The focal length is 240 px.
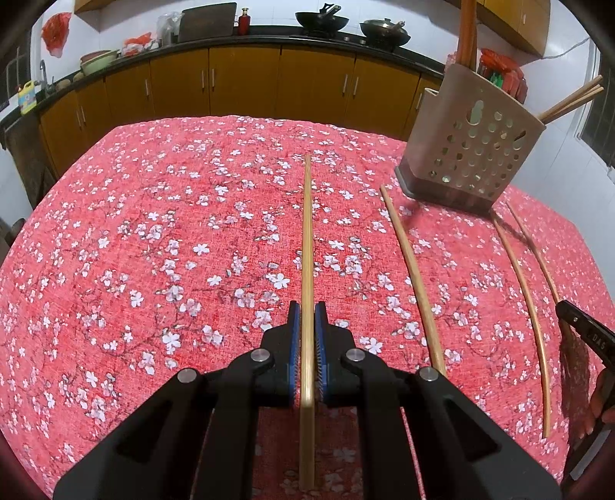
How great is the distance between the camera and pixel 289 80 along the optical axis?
3.266 ft

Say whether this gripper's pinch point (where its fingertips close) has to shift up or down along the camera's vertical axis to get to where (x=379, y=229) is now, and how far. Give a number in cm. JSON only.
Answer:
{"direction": "up", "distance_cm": 5.1}

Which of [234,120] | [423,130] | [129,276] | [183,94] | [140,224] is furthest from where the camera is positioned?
[183,94]

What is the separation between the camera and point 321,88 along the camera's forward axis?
1.035m

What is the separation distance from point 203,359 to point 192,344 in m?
0.011

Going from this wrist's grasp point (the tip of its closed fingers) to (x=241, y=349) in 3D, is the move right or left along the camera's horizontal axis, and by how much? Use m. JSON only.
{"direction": "left", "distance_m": 0.033}

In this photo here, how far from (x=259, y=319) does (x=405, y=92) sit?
1.402 meters

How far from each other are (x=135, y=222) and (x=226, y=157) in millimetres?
114

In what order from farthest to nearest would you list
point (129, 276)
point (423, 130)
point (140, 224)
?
point (423, 130), point (140, 224), point (129, 276)

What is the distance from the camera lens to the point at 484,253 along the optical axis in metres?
0.185

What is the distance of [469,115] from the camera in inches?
5.59

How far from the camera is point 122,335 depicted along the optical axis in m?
0.100

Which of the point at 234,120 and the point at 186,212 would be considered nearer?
the point at 186,212

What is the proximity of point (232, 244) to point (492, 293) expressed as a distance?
8.38 inches

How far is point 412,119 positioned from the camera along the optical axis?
1152 millimetres

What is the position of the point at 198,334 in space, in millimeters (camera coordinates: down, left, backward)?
(45, 58, -112)

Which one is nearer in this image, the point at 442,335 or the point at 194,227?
the point at 442,335

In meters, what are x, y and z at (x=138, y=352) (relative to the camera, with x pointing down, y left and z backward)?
(0.057, 0.093, -0.097)

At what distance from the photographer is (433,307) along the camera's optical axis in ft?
0.467

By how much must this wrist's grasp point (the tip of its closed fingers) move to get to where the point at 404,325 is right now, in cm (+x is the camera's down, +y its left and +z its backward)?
(1.2, -6.0, -0.1)

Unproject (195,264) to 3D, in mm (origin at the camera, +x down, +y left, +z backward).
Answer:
(9, 71, -138)

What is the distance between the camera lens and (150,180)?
0.614 ft

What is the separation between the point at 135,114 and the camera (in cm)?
99.8

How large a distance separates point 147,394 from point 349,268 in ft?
0.474

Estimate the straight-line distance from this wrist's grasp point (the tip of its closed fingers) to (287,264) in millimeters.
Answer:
34

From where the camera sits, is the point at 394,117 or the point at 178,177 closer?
the point at 178,177

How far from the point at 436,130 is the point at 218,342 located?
0.226 m
